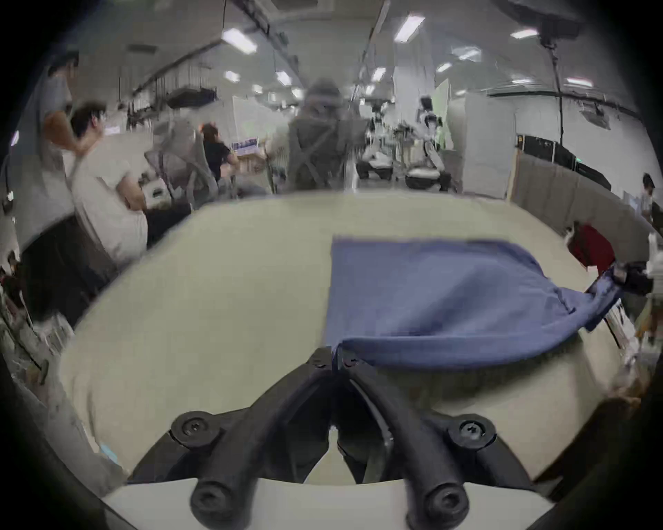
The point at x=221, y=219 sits 78.4 centimetres from the camera.
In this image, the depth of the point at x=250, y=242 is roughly 56.7 centimetres.
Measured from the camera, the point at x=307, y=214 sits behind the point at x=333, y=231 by 13.7 centimetres.
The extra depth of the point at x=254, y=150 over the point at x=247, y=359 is 147.1 centimetres.
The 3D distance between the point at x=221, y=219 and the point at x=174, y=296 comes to 51.6 centimetres.
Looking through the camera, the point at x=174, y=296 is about 36.9 centimetres away.
